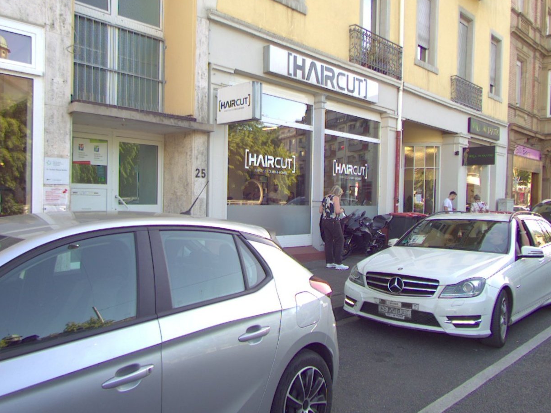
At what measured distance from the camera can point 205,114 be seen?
25.3ft

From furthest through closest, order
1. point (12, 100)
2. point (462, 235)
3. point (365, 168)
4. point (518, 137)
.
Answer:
point (518, 137) → point (365, 168) → point (462, 235) → point (12, 100)

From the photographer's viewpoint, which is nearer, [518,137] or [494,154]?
[494,154]

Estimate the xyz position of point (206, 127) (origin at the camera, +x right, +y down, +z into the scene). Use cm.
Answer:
(-119, -130, 753)

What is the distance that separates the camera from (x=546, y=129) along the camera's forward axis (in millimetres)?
22078

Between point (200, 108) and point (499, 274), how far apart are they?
5004 millimetres

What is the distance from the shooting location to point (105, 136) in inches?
286

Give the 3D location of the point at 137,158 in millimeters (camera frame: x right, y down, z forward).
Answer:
(-2816, -933, 8848)

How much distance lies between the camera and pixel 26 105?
6046 millimetres

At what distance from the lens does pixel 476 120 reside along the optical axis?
16.6 meters

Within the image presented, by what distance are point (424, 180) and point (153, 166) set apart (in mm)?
12604

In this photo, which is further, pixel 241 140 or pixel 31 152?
pixel 241 140

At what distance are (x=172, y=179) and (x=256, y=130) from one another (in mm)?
8392

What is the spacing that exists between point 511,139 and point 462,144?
4.82 m

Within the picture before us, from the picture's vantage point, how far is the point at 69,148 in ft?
22.2

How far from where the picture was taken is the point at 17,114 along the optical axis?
6590 millimetres

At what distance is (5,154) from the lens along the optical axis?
701cm

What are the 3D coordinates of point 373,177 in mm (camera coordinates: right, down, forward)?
(2563, -745, 12494)

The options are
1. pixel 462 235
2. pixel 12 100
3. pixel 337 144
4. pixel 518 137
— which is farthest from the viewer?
pixel 518 137

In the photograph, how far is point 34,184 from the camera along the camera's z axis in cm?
563

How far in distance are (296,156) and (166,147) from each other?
3063 mm

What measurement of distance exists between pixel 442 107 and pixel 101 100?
11.6 meters

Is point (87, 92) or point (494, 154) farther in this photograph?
point (494, 154)
